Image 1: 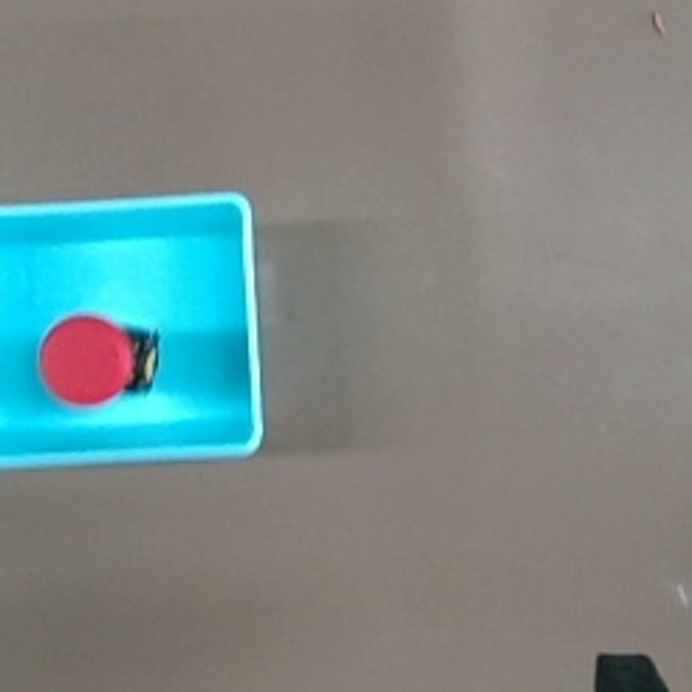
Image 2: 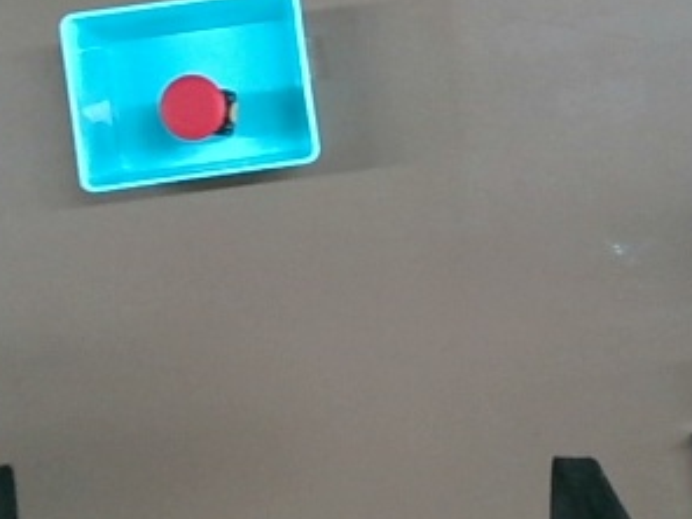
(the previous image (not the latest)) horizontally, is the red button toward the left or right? left
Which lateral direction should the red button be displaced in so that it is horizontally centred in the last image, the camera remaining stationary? right
